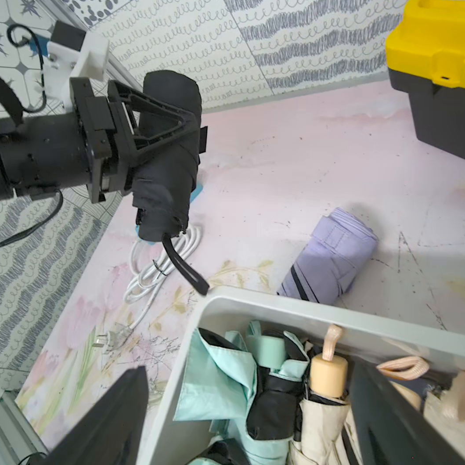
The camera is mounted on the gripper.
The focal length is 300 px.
distance left right from fingers to the black umbrella @ 169,175? Tell me briefly.
Close to 72 mm to the left.
What is the projected distance from the fingertips to the black umbrella @ 169,175 along the approach direction? Tell me briefly.
Around 192 mm to go.
How big is the sideways gap from the hand to the storage box @ 284,304, and which way? Tell me briefly.
31 mm to the right, more or less.
How far off is the storage box @ 284,304 from whoever took this picture? Answer in a sentence.
The camera is 243 mm from the storage box @ 284,304.
